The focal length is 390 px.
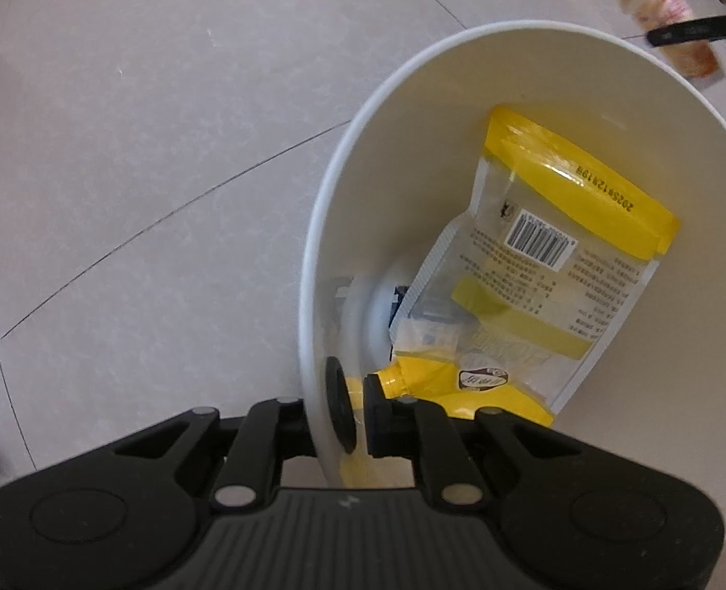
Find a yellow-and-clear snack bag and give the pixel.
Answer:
(550,265)

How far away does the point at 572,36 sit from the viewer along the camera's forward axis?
0.102m

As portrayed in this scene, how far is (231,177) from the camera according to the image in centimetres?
37.7

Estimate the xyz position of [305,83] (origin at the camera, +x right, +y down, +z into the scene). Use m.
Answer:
(-0.066, -0.246, 0.394)

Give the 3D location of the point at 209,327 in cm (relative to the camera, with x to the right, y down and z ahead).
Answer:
(-15.2, 3.2, 35.8)

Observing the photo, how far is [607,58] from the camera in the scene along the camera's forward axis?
0.347 feet

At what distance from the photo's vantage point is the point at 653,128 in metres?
0.127

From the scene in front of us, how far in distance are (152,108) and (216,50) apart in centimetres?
11.2

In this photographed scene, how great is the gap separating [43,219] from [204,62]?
0.296 m

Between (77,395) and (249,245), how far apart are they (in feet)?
0.899

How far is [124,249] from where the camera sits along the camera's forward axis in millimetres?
363

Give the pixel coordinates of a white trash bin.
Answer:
[534,29]

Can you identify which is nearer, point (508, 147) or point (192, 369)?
point (508, 147)

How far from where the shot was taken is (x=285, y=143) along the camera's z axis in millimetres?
384

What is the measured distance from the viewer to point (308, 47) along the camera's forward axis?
40.1cm

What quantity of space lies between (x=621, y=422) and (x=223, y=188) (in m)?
0.508

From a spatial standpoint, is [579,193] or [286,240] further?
[286,240]

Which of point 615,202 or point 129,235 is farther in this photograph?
point 129,235

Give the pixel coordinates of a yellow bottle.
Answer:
(436, 384)

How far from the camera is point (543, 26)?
102mm
